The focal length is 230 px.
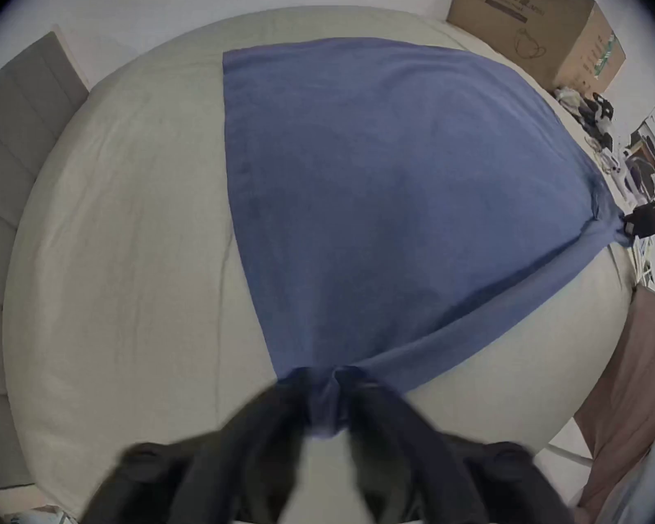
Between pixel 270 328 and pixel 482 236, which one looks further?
pixel 482 236

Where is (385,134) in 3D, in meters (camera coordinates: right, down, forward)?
(0.053, -0.118, 0.190)

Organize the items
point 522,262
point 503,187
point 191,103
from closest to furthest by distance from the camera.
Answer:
point 522,262 → point 503,187 → point 191,103

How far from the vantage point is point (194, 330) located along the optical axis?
13.2 cm

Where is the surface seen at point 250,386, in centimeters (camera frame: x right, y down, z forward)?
(-4.7, 7.4, 12.2)

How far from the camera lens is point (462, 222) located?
0.549 ft

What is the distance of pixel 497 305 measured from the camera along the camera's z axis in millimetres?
147

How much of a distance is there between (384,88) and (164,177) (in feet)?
0.82

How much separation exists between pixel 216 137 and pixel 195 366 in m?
0.20

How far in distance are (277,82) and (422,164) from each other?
19.4 cm

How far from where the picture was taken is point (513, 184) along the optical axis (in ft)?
0.61

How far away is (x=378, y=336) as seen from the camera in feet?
0.45

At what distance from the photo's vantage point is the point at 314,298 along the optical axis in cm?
14.3

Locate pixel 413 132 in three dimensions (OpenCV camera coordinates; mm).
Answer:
(83, -127, 195)

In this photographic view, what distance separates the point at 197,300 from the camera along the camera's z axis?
5.45 inches

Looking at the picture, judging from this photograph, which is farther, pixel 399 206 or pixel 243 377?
pixel 399 206

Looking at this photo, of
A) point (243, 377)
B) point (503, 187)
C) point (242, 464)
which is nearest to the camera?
point (242, 464)

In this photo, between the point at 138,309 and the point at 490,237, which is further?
the point at 490,237

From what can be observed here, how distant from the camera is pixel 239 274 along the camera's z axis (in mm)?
145

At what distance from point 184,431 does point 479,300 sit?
0.751 feet

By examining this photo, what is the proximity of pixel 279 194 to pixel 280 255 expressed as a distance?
4.8 cm

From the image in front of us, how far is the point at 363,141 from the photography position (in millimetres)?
185

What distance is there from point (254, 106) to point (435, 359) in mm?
281
